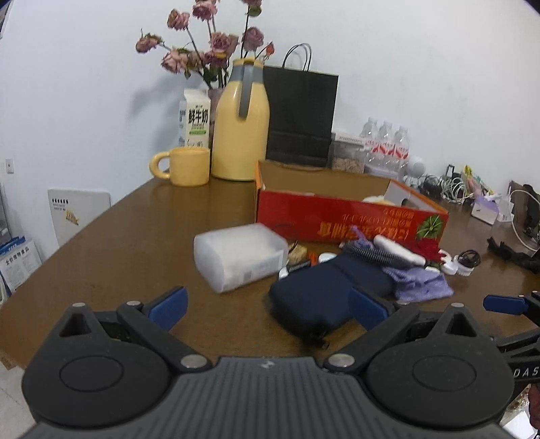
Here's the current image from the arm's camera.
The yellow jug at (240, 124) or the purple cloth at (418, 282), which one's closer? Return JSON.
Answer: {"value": "purple cloth"}
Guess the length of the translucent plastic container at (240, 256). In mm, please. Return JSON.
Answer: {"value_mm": 101}
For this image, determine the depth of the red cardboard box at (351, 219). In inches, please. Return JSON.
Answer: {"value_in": 13.4}
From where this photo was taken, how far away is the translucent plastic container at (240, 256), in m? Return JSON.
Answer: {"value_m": 0.239}
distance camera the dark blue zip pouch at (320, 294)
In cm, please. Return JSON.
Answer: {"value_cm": 20.8}
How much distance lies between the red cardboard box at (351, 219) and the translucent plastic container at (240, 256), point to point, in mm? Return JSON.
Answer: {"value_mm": 179}
